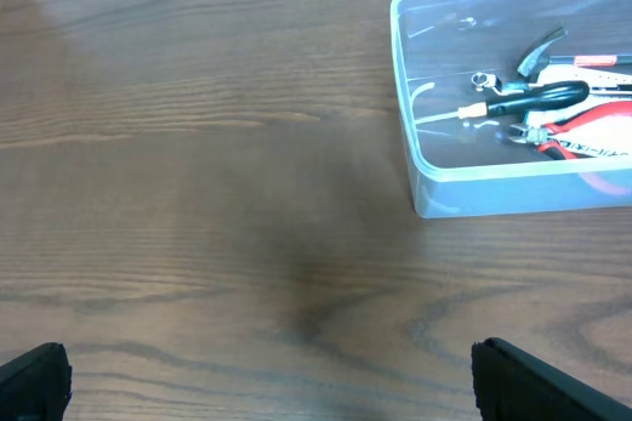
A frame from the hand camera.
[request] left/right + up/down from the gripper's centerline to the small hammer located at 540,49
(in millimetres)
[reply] right by 223, then up by 55
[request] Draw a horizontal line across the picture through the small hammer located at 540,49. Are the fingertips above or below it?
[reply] below
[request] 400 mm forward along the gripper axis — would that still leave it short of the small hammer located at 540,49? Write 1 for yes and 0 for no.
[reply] 0
